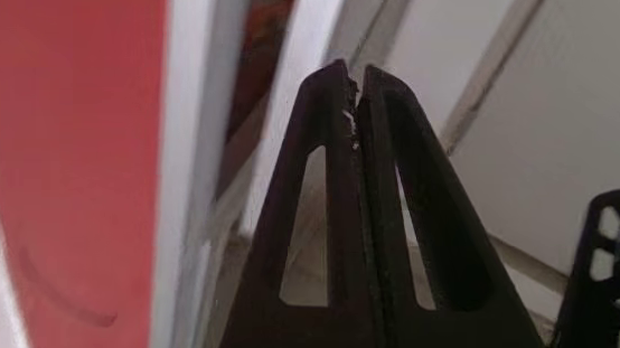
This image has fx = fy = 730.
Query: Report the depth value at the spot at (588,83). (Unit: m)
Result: 1.112 metres
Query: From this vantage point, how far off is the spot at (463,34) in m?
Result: 1.127 metres
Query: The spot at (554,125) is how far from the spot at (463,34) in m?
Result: 0.229 metres
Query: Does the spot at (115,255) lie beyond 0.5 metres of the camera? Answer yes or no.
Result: yes
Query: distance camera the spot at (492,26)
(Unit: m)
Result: 1.095 metres
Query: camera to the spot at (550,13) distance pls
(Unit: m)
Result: 1.043 metres
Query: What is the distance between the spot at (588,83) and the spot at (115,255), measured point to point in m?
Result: 0.793 metres
